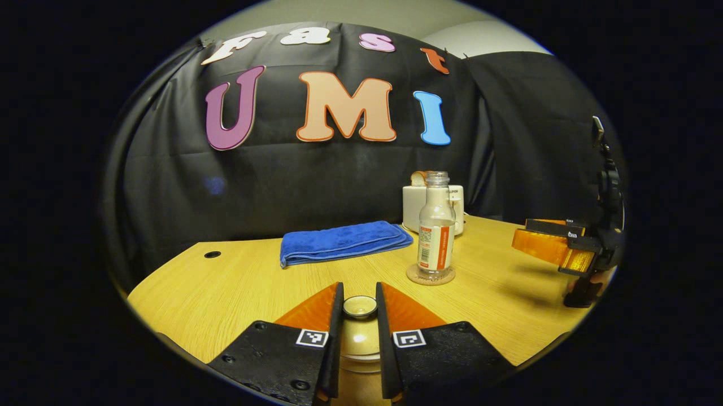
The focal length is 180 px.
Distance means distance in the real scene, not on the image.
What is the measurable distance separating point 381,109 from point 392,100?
0.273ft

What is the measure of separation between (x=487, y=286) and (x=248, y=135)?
734 mm

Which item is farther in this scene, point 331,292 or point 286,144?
point 286,144

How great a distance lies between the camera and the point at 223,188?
462 millimetres

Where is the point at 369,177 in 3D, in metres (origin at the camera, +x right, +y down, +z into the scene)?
(0.033, -0.112, 0.613)

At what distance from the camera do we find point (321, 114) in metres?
0.518

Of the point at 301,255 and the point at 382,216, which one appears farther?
the point at 382,216

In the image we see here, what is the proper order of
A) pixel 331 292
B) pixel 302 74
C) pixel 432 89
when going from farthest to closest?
1. pixel 432 89
2. pixel 302 74
3. pixel 331 292

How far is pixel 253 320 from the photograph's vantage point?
161 mm

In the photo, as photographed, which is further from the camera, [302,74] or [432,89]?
[432,89]

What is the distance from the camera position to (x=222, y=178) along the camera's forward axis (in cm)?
45.7

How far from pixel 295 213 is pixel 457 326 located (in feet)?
1.836

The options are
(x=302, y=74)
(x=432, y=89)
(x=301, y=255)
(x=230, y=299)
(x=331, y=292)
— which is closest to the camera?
(x=331, y=292)

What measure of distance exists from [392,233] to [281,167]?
0.404 m

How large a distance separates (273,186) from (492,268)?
61.8 cm

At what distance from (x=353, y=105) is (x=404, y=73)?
0.359 m

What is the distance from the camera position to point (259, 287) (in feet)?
0.824

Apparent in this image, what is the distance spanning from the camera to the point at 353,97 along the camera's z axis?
0.540 m

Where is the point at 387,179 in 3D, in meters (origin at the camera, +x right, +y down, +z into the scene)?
(0.099, -0.107, 0.635)

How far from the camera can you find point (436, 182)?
0.807 ft

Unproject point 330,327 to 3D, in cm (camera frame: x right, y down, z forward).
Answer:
(-1.6, 7.6, 7.7)

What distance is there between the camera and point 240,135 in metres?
0.422

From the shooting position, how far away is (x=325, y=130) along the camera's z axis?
0.535 meters
